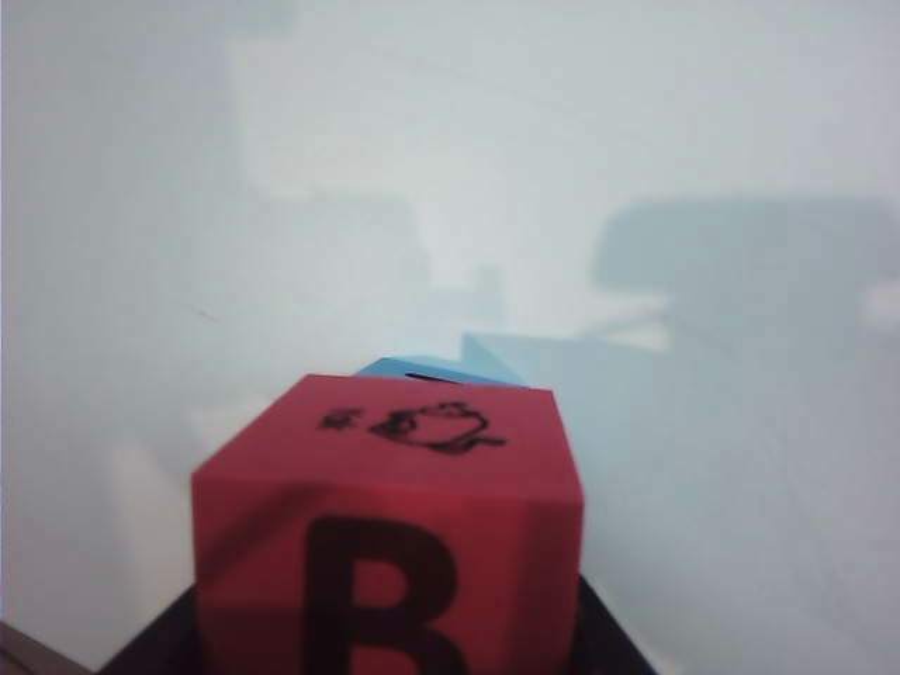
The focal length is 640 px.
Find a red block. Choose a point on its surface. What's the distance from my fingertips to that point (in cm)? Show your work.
Where the fingertips would meet: pixel (398, 584), depth ≈ 9.6 cm
Red block: pixel (388, 523), depth ≈ 7.7 cm
Forward = object depth - fingertip depth = 7.7 - 9.6 = -1.9 cm
Right of the fingertips ≈ 0.1 cm
Down from the fingertips ≈ -1.5 cm
Total distance = √(forward² + right² + down²) = √((-1.9)² + 0.1² + (-1.5)²) = 2.4 cm
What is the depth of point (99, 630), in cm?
22.8
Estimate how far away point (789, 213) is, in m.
0.185
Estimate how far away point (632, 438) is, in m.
0.198
